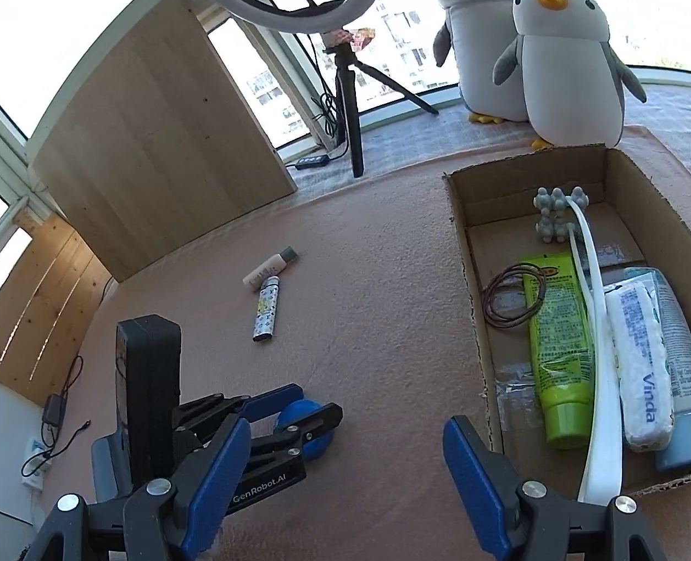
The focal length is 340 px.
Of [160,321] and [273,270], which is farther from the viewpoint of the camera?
[273,270]

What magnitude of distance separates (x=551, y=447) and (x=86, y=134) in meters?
0.807

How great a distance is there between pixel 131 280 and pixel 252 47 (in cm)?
57.3

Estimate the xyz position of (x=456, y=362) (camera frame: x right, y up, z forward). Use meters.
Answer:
(0.081, -0.058, 0.233)

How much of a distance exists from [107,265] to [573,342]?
90.3 centimetres

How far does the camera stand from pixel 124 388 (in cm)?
13.1

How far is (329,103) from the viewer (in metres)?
0.491

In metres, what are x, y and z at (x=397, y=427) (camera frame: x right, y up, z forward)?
(0.037, -0.103, 0.220)

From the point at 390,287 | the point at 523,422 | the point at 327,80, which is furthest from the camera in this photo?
the point at 327,80

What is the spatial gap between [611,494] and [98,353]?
2.567 ft

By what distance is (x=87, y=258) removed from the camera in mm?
727

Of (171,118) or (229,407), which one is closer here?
(229,407)

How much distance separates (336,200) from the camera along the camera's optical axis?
0.450 meters

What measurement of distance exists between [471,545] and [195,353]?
363 millimetres

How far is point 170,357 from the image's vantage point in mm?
142

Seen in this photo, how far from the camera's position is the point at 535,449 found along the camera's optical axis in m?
0.165

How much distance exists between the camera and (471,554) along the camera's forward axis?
0.142 m

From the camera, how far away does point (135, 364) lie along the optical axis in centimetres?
13.0

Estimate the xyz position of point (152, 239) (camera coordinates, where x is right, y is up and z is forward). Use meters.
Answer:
(-0.400, 0.099, 0.626)

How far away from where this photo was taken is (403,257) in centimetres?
32.6

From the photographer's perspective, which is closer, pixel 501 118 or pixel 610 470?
pixel 610 470

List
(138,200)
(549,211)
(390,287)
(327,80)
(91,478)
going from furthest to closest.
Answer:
(138,200) > (327,80) > (91,478) > (390,287) > (549,211)

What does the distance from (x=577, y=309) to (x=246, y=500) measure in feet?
0.778
